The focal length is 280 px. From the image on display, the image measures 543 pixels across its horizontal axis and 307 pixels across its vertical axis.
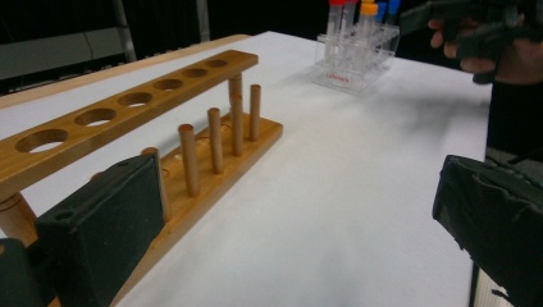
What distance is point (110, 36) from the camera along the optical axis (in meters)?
1.619

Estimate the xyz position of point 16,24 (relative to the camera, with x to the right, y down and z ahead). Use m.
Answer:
(-1.375, -0.695, 1.494)

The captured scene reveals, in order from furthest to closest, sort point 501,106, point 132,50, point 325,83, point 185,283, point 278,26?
point 132,50 → point 278,26 → point 501,106 → point 325,83 → point 185,283

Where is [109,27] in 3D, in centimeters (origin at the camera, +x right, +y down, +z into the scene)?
(-94.0, -73.5, 160.6)

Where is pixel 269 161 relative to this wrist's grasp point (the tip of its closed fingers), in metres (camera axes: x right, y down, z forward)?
(-0.012, 0.002, 0.165)

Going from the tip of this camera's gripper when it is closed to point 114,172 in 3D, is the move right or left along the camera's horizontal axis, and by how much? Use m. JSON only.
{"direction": "left", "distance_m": 0.051}

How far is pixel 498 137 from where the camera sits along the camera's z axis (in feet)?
3.865

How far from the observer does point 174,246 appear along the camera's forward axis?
0.633 ft

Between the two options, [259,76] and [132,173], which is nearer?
[132,173]

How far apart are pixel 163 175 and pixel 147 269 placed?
0.077 m

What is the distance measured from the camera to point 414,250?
199 mm

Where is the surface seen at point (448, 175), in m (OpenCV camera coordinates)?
(0.052, 0.007, 0.081)

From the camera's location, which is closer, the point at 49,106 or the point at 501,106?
the point at 49,106

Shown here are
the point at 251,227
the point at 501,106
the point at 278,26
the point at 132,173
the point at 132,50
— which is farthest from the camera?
the point at 132,50

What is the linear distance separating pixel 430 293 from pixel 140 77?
0.455 metres

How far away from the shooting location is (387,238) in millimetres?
206

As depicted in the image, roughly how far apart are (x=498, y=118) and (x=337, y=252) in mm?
1313

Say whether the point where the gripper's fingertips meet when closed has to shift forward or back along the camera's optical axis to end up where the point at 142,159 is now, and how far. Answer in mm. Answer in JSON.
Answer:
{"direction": "back", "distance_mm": 35}

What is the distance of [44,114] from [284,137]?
0.292 m

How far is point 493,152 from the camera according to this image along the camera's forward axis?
1.217 meters

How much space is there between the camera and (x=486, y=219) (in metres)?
0.069

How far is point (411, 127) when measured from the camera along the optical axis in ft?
1.138

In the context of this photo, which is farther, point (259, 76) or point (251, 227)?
point (259, 76)

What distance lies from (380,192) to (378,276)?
8.5 centimetres

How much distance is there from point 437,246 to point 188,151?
191 mm

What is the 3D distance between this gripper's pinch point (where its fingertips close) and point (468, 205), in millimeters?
58

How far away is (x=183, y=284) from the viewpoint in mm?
171
